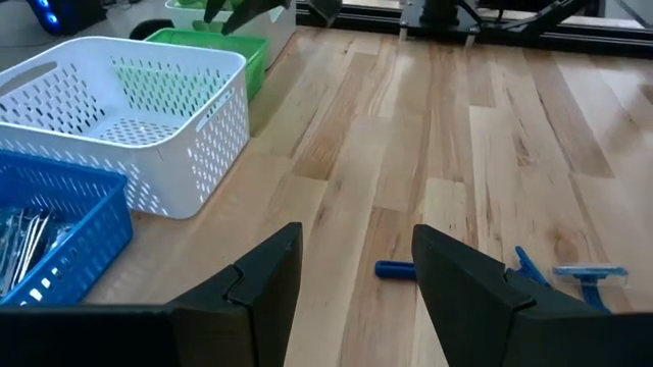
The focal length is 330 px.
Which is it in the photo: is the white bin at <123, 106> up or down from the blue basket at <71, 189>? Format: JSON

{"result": "up"}

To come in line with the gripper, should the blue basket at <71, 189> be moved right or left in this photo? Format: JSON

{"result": "right"}

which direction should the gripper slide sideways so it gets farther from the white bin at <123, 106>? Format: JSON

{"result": "right"}

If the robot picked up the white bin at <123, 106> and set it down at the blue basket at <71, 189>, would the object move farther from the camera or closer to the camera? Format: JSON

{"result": "closer"}

